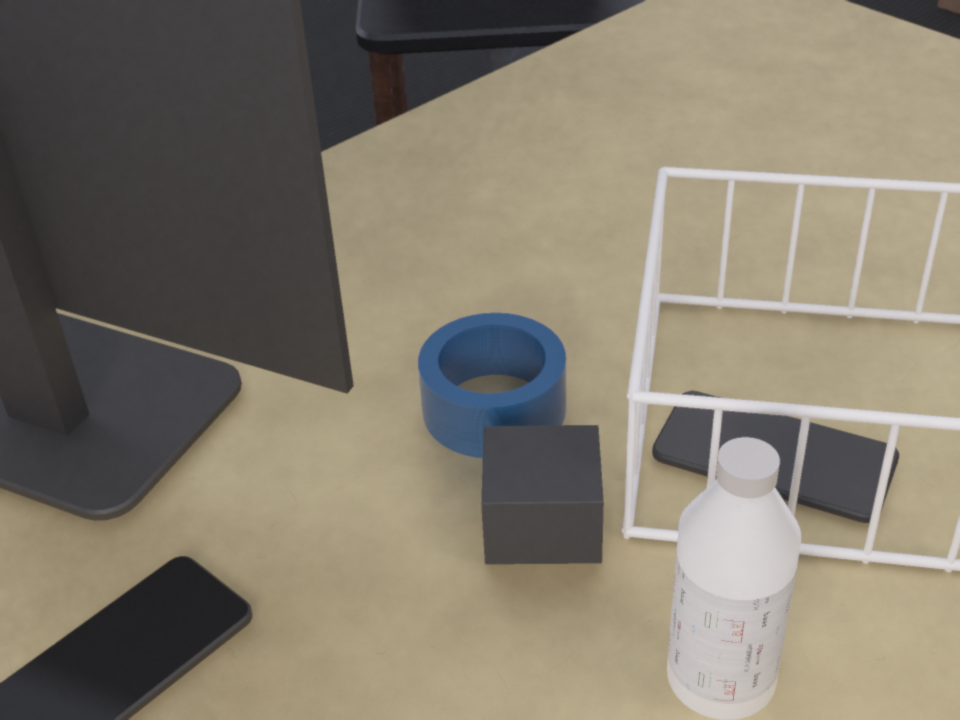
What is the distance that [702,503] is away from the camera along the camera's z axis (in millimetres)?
657

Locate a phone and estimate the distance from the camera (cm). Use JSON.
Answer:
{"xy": [827, 461], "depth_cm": 86.4}

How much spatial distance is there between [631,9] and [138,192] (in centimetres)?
82.7

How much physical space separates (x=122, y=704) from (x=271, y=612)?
0.343 ft

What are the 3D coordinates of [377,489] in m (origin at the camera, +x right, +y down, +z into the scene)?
(-0.070, 0.088, 0.873)

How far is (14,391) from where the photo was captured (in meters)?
0.908

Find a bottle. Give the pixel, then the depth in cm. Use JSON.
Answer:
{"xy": [733, 586], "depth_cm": 65.0}

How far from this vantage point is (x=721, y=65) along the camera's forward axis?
1326mm

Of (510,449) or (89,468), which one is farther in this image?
(89,468)

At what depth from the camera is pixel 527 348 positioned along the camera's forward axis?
0.932 meters

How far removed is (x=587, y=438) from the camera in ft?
2.694

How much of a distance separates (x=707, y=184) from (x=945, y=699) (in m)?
0.555

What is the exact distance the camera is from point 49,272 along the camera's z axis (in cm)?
85.0

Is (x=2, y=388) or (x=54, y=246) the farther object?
(x=2, y=388)

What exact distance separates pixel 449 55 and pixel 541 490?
6.819 ft

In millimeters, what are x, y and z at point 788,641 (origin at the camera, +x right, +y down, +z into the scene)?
(183, 167, 761)

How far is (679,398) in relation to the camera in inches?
29.39

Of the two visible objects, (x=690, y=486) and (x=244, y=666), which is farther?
(x=690, y=486)

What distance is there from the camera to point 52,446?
2.972 ft
